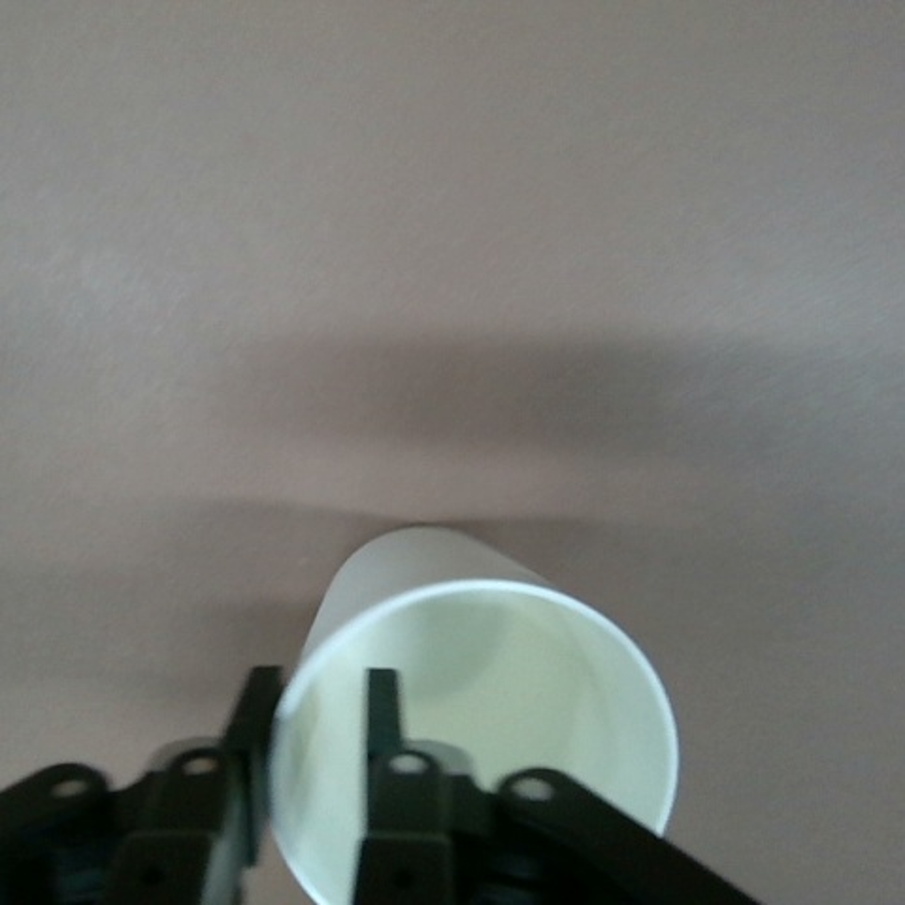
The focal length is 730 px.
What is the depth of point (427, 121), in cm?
19.3
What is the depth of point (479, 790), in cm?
11.9
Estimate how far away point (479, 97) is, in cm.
19.2
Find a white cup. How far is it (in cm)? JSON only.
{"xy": [519, 677], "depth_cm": 19.2}
